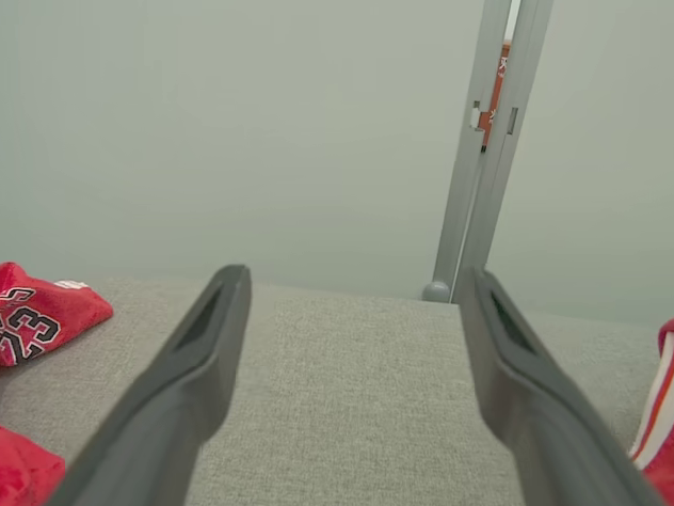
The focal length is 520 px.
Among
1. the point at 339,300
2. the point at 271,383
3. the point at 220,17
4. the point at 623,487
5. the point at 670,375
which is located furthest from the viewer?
the point at 220,17

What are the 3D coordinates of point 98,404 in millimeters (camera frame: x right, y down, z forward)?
(-142, 90, 308)

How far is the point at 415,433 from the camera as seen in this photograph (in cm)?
30.2

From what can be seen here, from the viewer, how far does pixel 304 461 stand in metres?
0.28

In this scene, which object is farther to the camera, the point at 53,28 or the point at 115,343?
the point at 53,28

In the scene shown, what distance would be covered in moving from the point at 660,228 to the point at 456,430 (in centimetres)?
58.3

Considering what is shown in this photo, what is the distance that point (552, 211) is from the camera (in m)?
0.73

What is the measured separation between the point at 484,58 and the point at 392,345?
436 millimetres

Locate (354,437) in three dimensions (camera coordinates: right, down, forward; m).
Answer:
(0.010, 0.105, 0.296)

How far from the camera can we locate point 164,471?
67mm

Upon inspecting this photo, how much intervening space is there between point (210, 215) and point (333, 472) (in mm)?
548

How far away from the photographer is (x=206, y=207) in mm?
755

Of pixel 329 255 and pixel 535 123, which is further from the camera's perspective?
pixel 329 255

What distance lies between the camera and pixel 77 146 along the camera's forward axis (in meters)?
0.73

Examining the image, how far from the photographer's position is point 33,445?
258mm

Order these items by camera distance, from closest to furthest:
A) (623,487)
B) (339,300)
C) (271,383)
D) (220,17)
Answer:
1. (623,487)
2. (271,383)
3. (339,300)
4. (220,17)

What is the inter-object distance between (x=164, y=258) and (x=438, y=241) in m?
0.41

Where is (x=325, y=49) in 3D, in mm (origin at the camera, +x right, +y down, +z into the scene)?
(-14, -259, 661)

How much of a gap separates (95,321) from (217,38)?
43.1 centimetres

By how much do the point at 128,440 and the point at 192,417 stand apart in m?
0.01

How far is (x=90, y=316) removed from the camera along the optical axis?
1.228 feet

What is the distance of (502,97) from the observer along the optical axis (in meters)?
0.67

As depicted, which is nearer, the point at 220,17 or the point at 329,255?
the point at 220,17
